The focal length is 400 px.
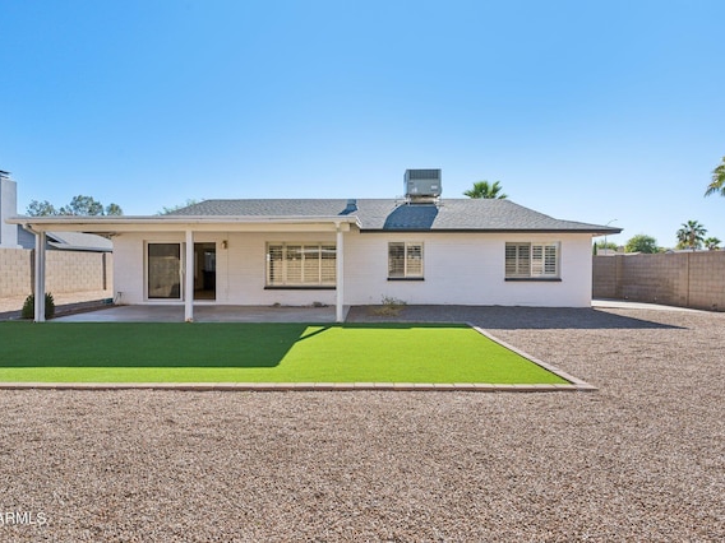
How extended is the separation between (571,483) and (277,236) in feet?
40.3

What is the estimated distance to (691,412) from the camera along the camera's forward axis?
4.27 metres

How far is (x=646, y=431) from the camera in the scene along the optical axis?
3.76m

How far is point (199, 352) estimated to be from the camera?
6.91m

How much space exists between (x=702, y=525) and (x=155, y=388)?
520 cm

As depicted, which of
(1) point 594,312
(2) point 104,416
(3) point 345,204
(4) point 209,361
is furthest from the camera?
(3) point 345,204

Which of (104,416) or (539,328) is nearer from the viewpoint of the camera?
(104,416)

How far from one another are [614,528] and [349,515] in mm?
1541

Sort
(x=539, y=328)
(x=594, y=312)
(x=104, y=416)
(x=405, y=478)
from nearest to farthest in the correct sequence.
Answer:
(x=405, y=478), (x=104, y=416), (x=539, y=328), (x=594, y=312)

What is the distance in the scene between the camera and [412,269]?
14.3 meters

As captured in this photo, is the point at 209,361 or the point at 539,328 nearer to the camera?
the point at 209,361

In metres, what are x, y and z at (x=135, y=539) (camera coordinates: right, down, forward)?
(-1.24, 1.47, 2.22)

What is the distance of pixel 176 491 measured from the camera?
8.92ft

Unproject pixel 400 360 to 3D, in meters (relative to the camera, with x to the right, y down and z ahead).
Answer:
(0.60, 1.43, 6.52)

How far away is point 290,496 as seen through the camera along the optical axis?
8.76 feet

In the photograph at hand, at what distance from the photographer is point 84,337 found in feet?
27.5

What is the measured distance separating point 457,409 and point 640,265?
57.6 ft

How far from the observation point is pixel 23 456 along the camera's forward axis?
3.19 meters

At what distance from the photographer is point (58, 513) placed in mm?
2474

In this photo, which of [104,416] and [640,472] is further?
[104,416]

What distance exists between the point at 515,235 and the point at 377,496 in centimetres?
1270

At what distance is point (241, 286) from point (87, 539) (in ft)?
40.4

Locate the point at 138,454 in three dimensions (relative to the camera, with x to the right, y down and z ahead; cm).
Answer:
(-181, 148, 326)
